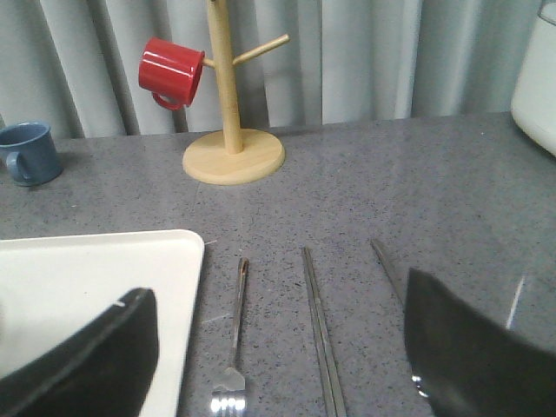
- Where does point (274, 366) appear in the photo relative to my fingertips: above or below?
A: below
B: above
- A
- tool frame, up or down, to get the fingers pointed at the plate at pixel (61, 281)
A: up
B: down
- B
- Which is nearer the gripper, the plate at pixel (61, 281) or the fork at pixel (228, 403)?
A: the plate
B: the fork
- B
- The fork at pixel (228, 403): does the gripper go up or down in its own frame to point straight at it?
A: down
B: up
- A
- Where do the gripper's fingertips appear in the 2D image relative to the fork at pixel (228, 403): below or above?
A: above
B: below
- A
